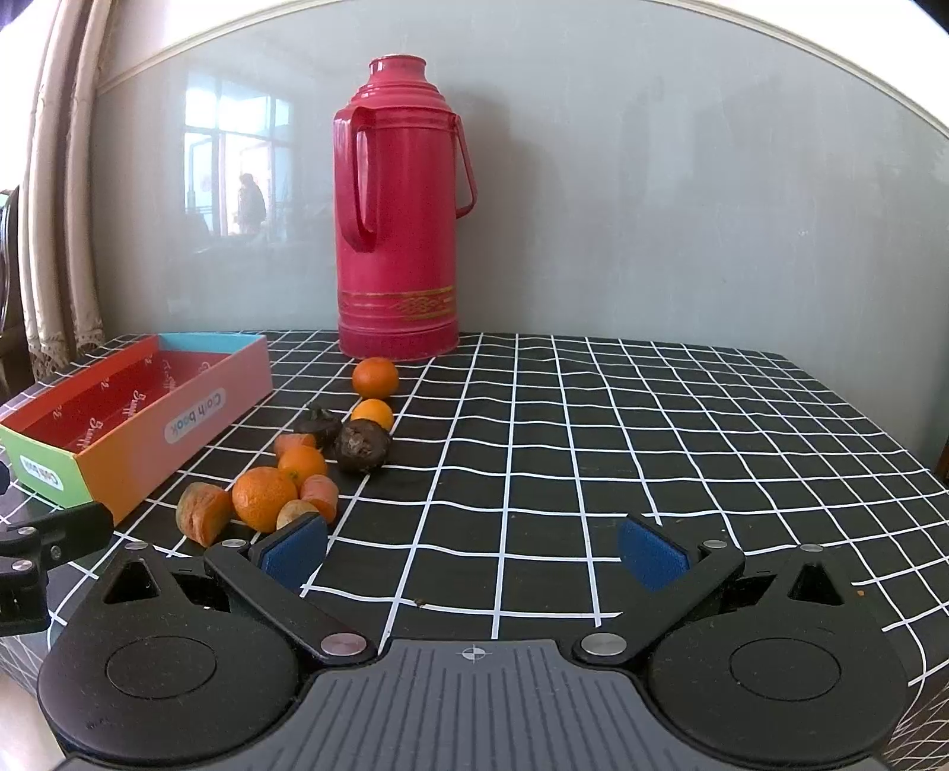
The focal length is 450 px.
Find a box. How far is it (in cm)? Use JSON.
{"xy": [166, 376], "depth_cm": 42.6}
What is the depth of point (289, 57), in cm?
47.4
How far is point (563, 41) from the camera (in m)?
0.442
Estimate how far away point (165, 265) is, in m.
0.621
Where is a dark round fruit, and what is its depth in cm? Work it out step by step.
Pixel: (363, 443)
Endpoints: (354, 473), (369, 420)
Size in pixels = √((369 - 354)² + (473 - 420)²) = 55 px
Physical size ≈ 3.7 cm
Depth = focal length × physical size / size in pixels = 450 × 3.7 / 55 = 30.3 cm
